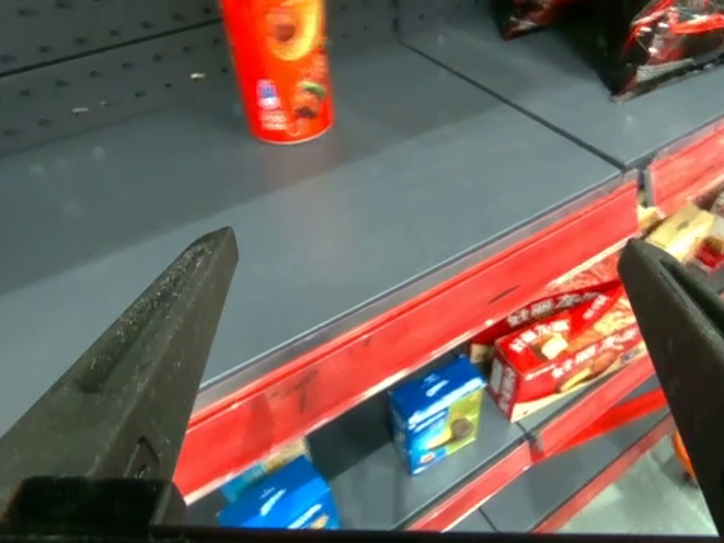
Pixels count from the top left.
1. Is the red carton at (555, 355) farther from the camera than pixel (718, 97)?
Yes
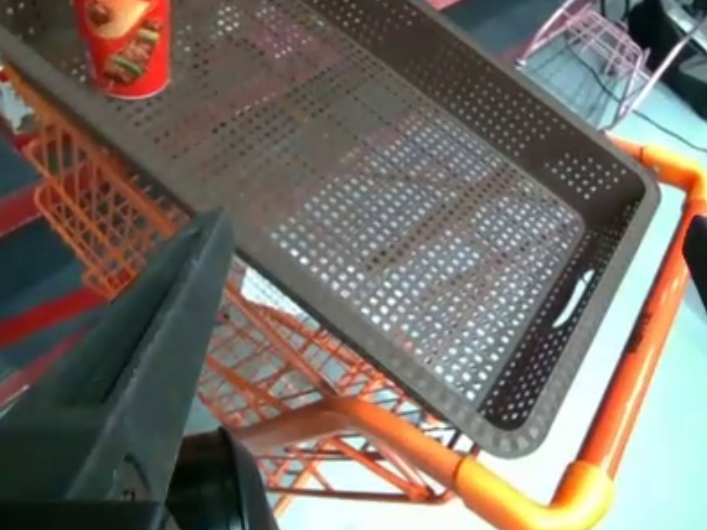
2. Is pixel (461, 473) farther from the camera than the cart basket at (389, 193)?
No
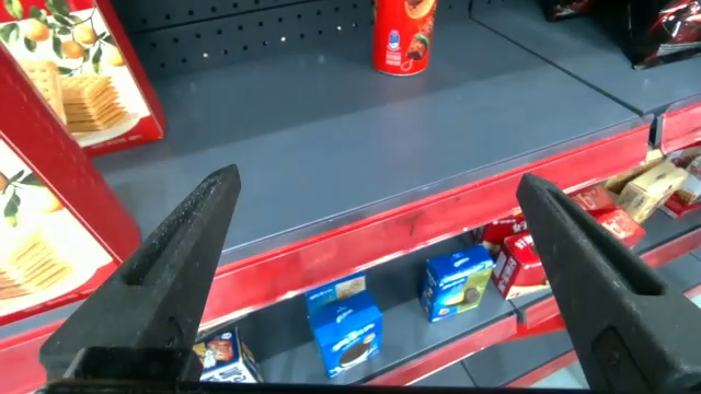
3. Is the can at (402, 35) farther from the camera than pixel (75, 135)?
Yes
